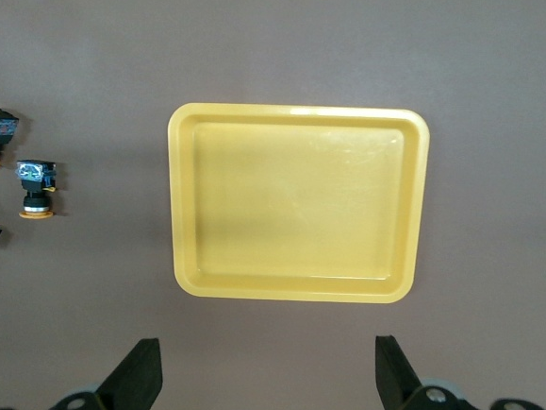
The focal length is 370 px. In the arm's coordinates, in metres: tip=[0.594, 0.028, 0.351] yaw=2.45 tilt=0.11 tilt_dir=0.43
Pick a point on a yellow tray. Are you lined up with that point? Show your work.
Yellow tray: at (297, 199)
Going straight down, the gripper lands at: (294, 198)
Gap right in the picture ≈ 0.004 m
Gap up in the picture ≈ -0.002 m
Picture right, in the arm's axes = (cos(yaw), sin(yaw)) = (cos(2.45), sin(2.45)) = (-0.770, 0.638)
Picture up, in the arm's axes = (-sin(yaw), cos(yaw)) = (-0.638, -0.770)
Move = gap right × picture right + gap up × picture up = 0.004 × (-0.770, 0.638) + (-0.002) × (-0.638, -0.770) = (-0.002, 0.004) m
New position = tip + move = (0.594, 0.028) + (-0.002, 0.004) = (0.592, 0.032) m
Distance to move = √((-0.002)² + 0.004²) = 0.004 m
Lined up (within 0.02 m)? 0.004 < 0.02, so yes
